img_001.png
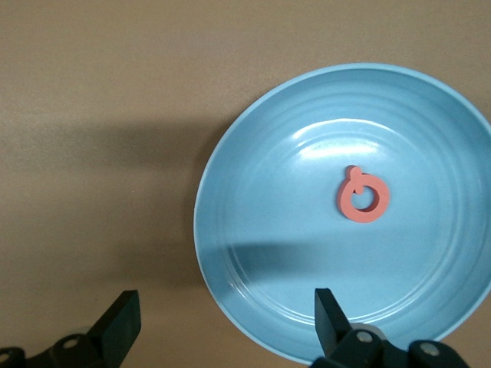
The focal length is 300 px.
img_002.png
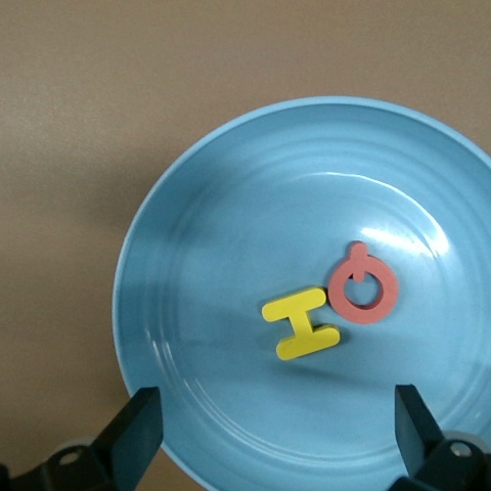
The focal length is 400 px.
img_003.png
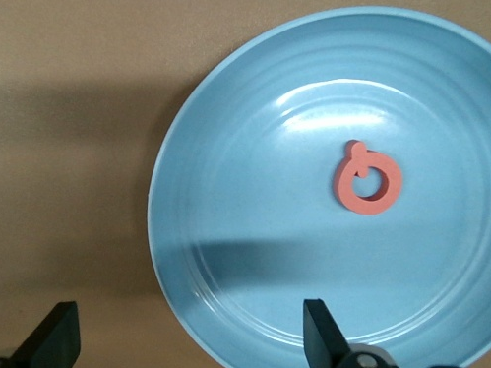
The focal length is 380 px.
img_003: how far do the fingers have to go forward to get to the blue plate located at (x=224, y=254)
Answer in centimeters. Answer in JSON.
{"answer_cm": 4.2}
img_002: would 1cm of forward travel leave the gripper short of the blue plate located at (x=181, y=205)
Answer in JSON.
{"answer": true}
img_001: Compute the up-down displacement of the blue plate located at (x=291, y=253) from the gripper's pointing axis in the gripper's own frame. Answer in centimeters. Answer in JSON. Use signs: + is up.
{"up_cm": 0.6}
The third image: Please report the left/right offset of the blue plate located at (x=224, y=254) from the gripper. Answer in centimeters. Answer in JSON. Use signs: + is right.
{"right_cm": 1.6}
